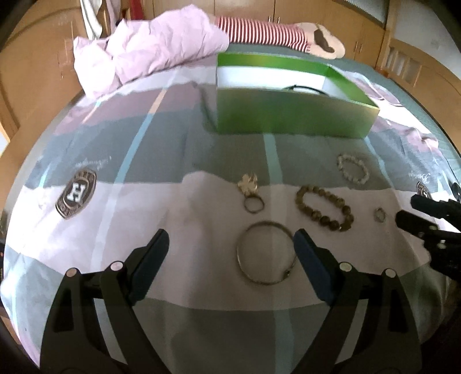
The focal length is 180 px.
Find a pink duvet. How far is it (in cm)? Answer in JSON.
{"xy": [140, 48], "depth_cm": 35.9}
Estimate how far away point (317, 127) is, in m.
0.24
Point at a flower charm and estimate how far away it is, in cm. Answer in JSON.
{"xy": [248, 183], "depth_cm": 18.8}
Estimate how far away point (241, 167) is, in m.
0.21
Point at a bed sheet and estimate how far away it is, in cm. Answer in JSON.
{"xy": [156, 152], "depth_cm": 22.2}
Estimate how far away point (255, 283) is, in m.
0.13
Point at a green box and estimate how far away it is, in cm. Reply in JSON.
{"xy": [346, 113], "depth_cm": 21.2}
